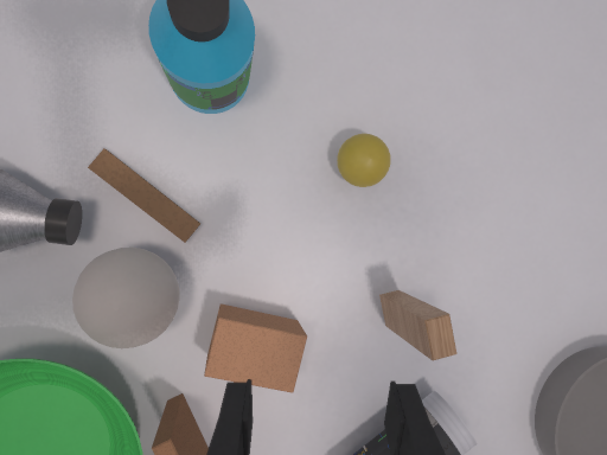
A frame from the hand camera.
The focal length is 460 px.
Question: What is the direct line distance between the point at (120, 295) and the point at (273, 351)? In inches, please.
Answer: 4.1 in.

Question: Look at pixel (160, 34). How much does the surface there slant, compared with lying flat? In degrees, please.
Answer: 56°.

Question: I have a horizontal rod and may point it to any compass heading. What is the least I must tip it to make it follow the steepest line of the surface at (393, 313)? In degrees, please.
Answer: 90°.

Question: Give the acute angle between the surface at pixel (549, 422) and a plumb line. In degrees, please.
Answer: 3°.

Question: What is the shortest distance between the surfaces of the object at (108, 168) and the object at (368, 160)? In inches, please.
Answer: 4.3 in.

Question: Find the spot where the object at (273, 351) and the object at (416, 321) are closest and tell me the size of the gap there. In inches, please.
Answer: 2.7 in.

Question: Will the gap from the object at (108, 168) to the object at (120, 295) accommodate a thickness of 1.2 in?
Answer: No.

